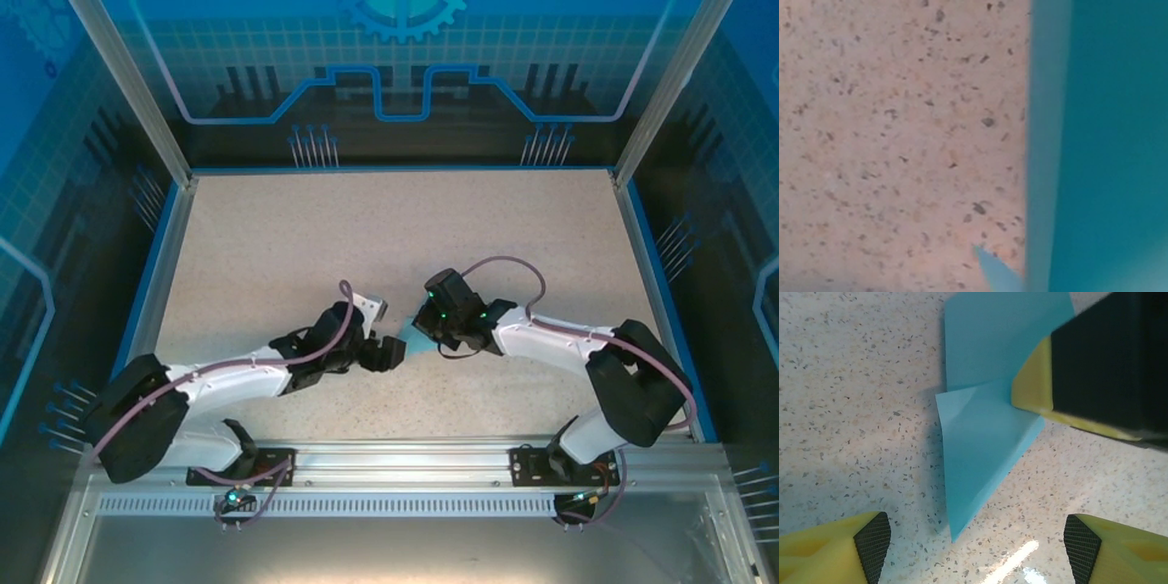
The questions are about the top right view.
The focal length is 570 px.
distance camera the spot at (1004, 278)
0.168 meters
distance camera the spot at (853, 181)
0.210 meters
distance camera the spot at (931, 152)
0.182 meters
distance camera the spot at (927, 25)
0.177 meters
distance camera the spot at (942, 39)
0.173 meters
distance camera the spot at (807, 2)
0.214 meters
